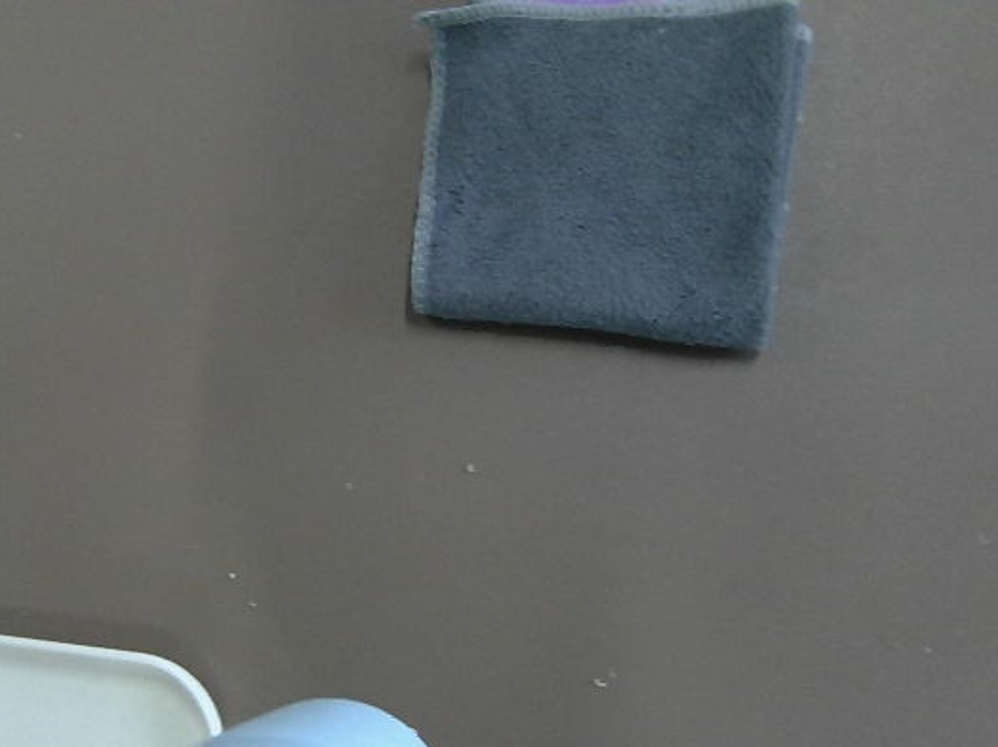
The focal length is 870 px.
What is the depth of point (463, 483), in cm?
31.0
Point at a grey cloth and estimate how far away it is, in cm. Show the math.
Position in the image: (606, 149)
Endpoints: (425, 162), (785, 175)
Size in the image = sqrt((785 - 425)**2 + (175 - 162)**2) = 360 px
Actual size ~ 12.3 cm
Distance from the camera = focal length * actual size / size in the image = 870 * 12.3 / 360 = 29.7 cm
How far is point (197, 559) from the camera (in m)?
0.323
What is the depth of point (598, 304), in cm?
29.7
